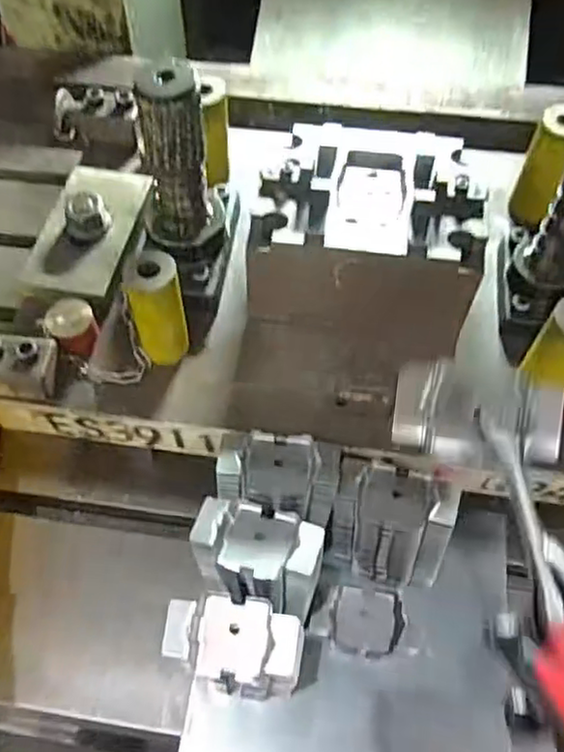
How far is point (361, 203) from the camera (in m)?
0.511
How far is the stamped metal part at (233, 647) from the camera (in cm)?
45.1
